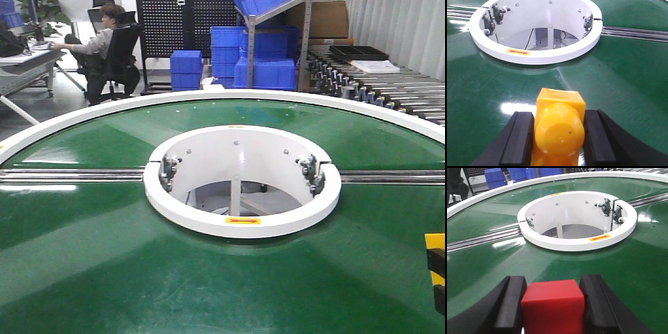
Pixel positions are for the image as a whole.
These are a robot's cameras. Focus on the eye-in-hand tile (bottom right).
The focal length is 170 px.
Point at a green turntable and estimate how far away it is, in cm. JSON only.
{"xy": [619, 271], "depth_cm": 55.1}
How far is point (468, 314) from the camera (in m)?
0.078
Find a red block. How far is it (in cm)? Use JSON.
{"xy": [552, 308], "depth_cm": 9.8}
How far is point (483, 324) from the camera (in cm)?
7.1
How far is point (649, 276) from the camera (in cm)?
52.0
